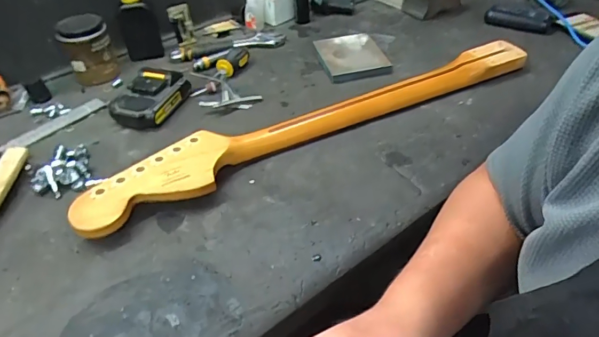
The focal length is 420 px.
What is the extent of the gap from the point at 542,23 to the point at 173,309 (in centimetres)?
75.1

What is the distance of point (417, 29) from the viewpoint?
2.491ft

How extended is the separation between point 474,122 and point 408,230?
212 millimetres

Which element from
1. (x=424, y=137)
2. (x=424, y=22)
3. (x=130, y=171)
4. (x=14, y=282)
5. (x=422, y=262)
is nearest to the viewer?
(x=422, y=262)

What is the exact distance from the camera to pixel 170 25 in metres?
0.762

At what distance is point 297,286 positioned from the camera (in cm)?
39.5

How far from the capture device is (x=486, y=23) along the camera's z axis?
0.746 meters

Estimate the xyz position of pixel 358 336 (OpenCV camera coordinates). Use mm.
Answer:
(36, 102, 254)

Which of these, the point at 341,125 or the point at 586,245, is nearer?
the point at 586,245

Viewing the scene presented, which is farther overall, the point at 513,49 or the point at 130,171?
the point at 513,49

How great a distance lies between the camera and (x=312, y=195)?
0.476 m

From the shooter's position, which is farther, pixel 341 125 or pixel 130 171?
pixel 341 125

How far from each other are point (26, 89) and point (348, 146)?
504 mm

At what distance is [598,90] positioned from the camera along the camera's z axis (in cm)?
24.6

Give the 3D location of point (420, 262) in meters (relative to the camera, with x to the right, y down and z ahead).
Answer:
(0.100, 0.077, 0.346)

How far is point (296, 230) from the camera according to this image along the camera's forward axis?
44.1 centimetres

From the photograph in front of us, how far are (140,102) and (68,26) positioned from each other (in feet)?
0.602

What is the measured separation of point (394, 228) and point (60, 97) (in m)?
0.546

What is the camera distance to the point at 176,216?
0.462 meters

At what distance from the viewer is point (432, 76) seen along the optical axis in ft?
1.984

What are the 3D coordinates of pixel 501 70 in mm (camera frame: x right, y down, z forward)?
(299, -145, 625)

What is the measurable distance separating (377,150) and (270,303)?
0.790 ft

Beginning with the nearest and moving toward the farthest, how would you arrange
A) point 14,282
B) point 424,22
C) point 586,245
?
point 586,245 < point 14,282 < point 424,22
